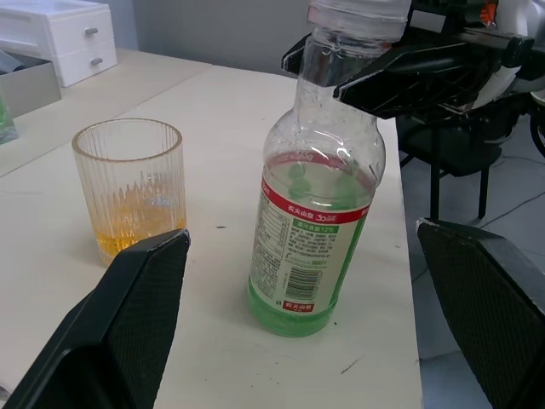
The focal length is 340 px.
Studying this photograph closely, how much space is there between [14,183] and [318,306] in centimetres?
31.2

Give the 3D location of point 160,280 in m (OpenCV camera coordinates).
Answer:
(-0.025, 0.017, 0.077)

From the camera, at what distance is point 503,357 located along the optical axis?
0.214 feet

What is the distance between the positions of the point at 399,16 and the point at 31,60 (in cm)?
52.2

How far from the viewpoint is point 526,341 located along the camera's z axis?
6.0 cm

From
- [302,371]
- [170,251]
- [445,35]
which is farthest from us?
[302,371]

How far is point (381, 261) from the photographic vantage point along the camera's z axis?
28.6 centimetres

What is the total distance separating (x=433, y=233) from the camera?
0.091 metres

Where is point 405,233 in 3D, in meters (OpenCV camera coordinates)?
(0.127, 0.027, 0.321)

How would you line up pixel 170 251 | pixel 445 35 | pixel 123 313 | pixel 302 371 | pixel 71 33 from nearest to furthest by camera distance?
pixel 123 313 < pixel 170 251 < pixel 445 35 < pixel 302 371 < pixel 71 33

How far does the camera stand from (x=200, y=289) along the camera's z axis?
0.807 ft

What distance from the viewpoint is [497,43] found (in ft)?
0.456

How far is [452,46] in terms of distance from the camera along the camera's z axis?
0.138 m

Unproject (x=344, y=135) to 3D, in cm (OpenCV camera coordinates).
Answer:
(3.5, -3.2, 16.1)

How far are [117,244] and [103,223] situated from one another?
0.059ft

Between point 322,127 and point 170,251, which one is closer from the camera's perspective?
point 170,251

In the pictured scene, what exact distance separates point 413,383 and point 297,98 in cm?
17.7

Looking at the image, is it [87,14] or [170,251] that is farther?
[87,14]

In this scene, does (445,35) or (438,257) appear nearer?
(438,257)

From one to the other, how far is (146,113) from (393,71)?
1.411 ft

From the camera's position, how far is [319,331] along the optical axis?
225 mm

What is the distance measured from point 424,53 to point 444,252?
89 millimetres

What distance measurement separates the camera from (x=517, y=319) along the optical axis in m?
0.062
